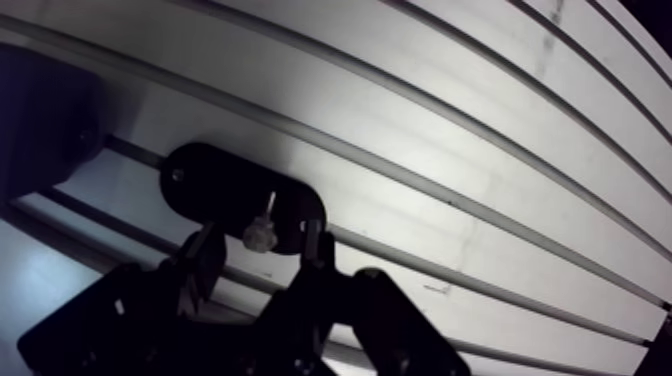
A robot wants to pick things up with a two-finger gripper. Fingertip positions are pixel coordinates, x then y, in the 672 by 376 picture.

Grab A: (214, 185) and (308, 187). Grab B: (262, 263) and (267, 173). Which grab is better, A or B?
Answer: B

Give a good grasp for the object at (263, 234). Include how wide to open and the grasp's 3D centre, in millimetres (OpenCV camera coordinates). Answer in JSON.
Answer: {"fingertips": [[230, 213], [296, 226]], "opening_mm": 37, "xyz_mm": [-37, 12, 208]}

